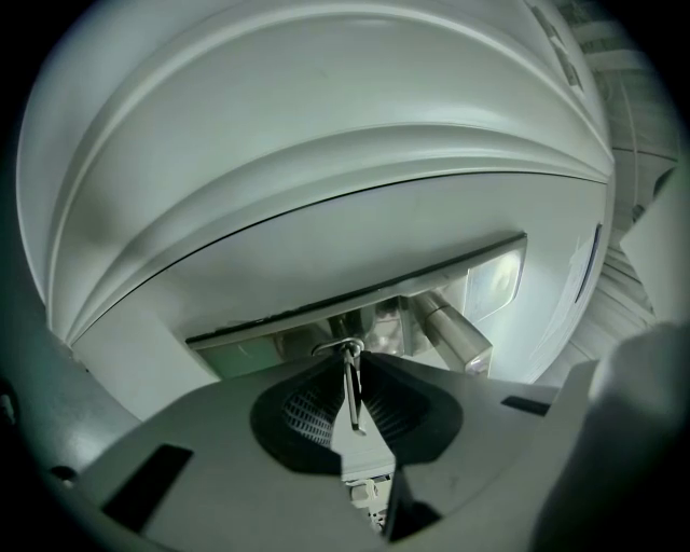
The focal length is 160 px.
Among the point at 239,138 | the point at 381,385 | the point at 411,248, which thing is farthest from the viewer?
the point at 411,248

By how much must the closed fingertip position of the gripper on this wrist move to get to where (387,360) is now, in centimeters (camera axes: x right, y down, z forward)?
(1.4, -0.5, -2.7)

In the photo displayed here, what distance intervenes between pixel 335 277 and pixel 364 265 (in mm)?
19

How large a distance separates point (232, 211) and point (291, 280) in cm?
5.1

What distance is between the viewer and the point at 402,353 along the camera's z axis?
121 millimetres

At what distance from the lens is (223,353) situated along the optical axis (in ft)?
0.32

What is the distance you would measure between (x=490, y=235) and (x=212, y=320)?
0.22m

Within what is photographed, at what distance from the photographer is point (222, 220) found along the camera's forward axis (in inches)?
2.82

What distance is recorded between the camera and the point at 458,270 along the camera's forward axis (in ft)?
0.34

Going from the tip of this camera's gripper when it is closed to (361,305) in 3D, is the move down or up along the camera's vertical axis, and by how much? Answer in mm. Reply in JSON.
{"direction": "up", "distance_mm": 34}

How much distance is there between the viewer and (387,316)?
0.10m

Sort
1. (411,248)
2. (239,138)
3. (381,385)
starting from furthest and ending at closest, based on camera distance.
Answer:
(411,248) → (381,385) → (239,138)

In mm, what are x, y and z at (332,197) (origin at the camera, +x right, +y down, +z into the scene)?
(-8, -39, 79)

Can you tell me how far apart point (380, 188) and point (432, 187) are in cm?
3.5

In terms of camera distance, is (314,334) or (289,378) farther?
(314,334)

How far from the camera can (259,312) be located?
99mm

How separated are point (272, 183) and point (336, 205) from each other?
34 millimetres

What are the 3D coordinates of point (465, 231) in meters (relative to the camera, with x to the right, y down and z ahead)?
(0.086, -0.031, 0.101)

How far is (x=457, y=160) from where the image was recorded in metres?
0.08

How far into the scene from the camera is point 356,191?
8.0 centimetres

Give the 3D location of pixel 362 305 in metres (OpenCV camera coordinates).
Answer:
(0.010, 0.019, 0.098)

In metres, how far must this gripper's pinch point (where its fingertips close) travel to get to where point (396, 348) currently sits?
0.03

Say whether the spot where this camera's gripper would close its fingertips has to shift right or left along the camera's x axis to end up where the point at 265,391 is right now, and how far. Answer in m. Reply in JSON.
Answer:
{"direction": "left", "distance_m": 0.042}

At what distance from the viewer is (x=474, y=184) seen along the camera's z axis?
88mm

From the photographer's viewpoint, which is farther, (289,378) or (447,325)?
(447,325)

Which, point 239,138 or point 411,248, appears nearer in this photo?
point 239,138
